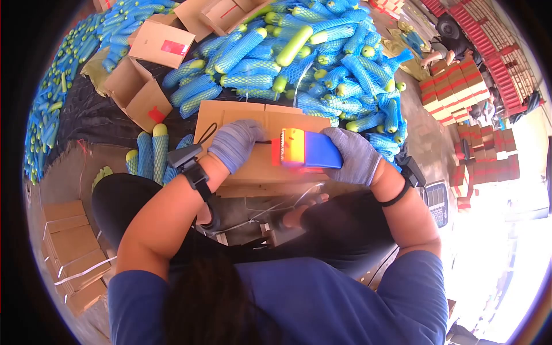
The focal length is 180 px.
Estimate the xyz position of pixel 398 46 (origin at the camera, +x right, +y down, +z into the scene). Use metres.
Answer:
(1.168, -1.423, 1.264)

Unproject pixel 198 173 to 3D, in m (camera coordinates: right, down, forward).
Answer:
(-0.159, -0.005, 0.270)

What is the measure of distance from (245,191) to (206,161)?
421mm

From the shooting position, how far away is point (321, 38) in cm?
60.7

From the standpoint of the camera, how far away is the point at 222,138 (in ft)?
0.997

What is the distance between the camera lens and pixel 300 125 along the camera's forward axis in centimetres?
42.0

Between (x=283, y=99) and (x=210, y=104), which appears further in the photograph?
(x=283, y=99)

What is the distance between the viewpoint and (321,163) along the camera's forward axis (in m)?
0.294

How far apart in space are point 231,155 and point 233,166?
0.020 metres

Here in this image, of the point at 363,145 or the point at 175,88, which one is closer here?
the point at 363,145

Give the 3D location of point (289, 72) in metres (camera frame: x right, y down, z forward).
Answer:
(-0.012, -0.473, 0.709)

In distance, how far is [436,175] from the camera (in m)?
1.131

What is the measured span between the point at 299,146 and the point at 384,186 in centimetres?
17.9

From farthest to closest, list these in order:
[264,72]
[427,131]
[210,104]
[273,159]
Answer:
[427,131] > [264,72] > [210,104] > [273,159]

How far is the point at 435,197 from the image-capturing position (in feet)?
2.062

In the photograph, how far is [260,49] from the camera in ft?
2.068

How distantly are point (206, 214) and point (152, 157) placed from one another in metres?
0.350

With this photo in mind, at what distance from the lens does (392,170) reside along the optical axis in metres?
0.308

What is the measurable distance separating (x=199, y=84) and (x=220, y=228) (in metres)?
0.640

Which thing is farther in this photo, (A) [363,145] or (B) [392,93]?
(B) [392,93]

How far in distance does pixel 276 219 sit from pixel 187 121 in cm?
60.6

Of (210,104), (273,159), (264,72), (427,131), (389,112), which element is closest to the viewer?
(273,159)

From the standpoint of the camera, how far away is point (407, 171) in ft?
1.021
